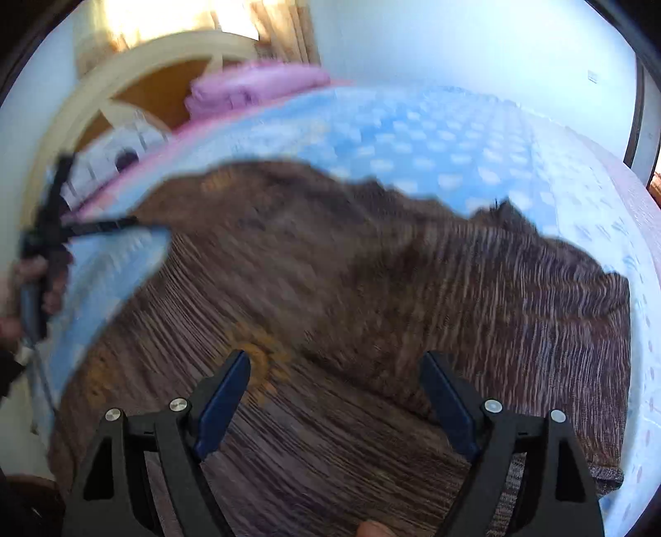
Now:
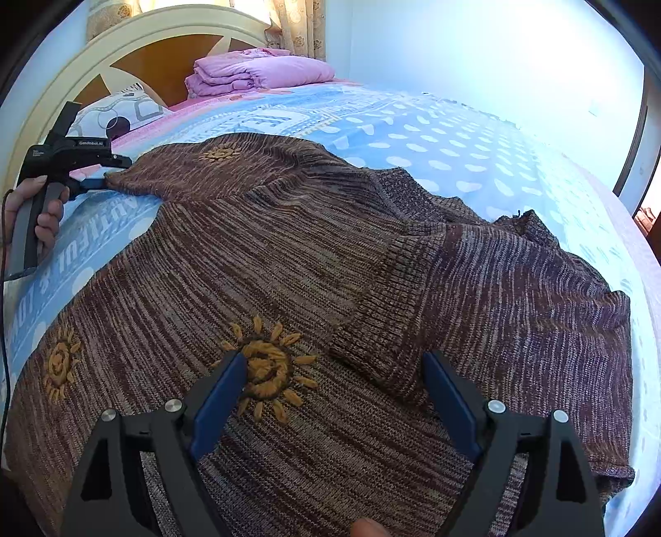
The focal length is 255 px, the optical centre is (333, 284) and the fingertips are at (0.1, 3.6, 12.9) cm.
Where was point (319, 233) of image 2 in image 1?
[300, 248]
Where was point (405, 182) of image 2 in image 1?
[376, 192]
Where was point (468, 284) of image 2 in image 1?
[431, 282]
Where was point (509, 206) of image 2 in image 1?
[490, 194]
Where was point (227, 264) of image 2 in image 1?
[225, 285]
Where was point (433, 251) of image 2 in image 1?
[395, 255]
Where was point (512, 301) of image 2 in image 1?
[478, 294]
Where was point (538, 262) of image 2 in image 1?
[511, 252]
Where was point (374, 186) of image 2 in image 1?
[349, 198]
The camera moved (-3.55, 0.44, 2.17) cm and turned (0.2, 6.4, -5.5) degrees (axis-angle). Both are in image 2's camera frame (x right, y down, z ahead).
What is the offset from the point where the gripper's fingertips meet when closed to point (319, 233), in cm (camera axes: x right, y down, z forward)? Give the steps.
Match in image 1: (300, 248)
Lens distortion: small
Without the rotation = (300, 248) rotated by (-0.2, -6.4, 5.5) degrees = (274, 244)
Disparity in x = 274 − 319 = -45 px
Pixels from centre = 274 − 333 = -59 px
Depth = (focal length × move right − pixels from centre × move ahead) / disparity = (255 × (-3.55) − (-59) × 2.17) / (-45) = (-905.25 − (-128.03)) / (-45) = -777.22 / (-45) = 17.3 cm
Right of the camera = (x − centre x) × depth / focal length = (319 − 333) × 17.3 / 255 = -0.9 cm
Down from the camera = (y − centre y) × depth / focal length = (233 − 284) × 17.3 / 255 = -3.5 cm
From the fingertips = (right, down, depth) − fingertips = (-0.9, -3.5, 17.3) − (0.1, 3.6, 12.9) = (-1.0, -7.1, 4.4) cm
Between the fingers? no
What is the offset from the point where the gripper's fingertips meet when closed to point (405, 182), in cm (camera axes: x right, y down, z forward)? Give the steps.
Match in image 1: (376, 192)
Lens distortion: too large to triangulate
Depth by eye ≈ 18.7 cm
Right of the camera ≈ 5.8 cm
Down from the camera ≈ -8.2 cm
From the fingertips = (right, down, depth) − fingertips = (5.8, -8.2, 18.7) − (0.1, 3.6, 12.9) = (5.7, -11.8, 5.8) cm
Between the fingers? no
